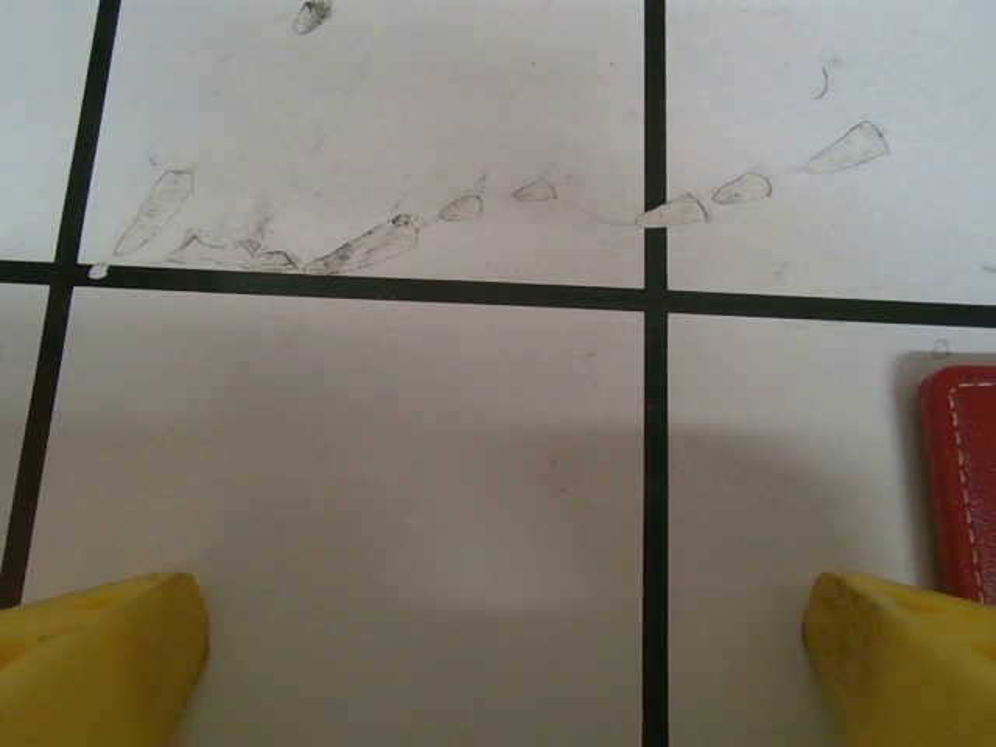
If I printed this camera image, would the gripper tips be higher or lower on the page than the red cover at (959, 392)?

Lower

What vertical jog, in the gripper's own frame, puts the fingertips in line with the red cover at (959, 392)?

Up 27 mm

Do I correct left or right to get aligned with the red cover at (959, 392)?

Right

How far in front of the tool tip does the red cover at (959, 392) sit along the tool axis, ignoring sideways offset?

18 mm

